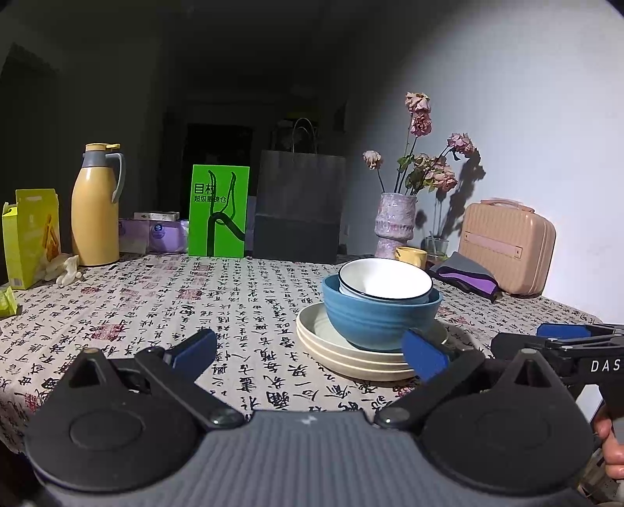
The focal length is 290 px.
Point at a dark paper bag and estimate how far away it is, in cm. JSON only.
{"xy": [300, 207], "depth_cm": 87.5}
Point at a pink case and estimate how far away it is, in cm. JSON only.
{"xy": [507, 250], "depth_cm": 70.4}
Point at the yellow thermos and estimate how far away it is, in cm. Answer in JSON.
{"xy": [98, 207], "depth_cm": 58.8}
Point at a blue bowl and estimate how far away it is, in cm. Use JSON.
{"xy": [380, 318], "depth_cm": 29.1}
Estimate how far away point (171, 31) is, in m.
2.29
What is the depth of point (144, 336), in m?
0.34
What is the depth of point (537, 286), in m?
0.68
